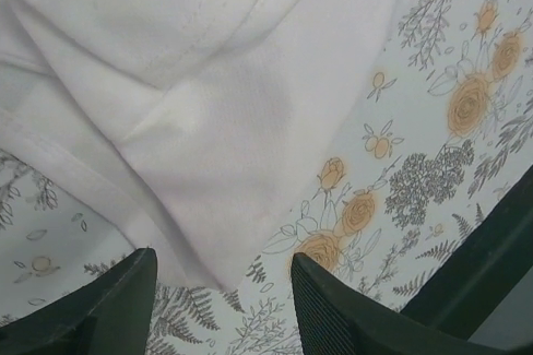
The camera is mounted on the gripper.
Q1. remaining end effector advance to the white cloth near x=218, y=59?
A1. 7.5cm

